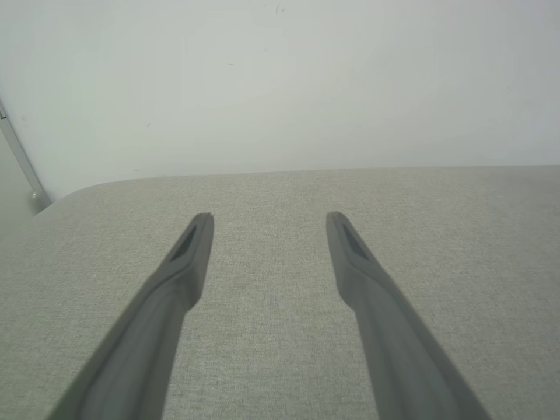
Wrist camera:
1. Order the spot at pixel (154, 294) and the spot at pixel (476, 328) by distance to the camera: which is closest?
The spot at pixel (154, 294).
2. I need to know which is nearer the camera, the spot at pixel (499, 209) or the spot at pixel (506, 60).
The spot at pixel (499, 209).
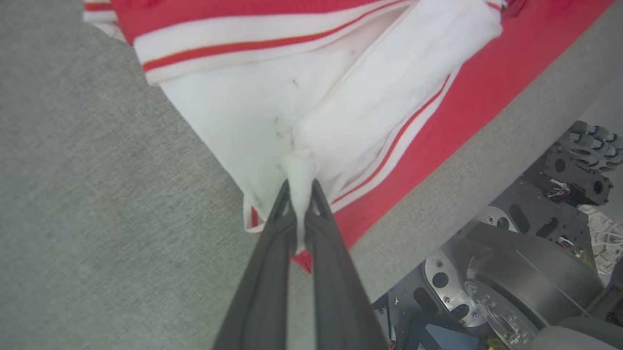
3. Order the spot at pixel (550, 312) and the spot at pixel (89, 172) by distance to the camera: which is closest?
The spot at pixel (89, 172).
4. I need to know which is nearer the camera, the spot at pixel (91, 87) or the spot at pixel (480, 246).
The spot at pixel (91, 87).
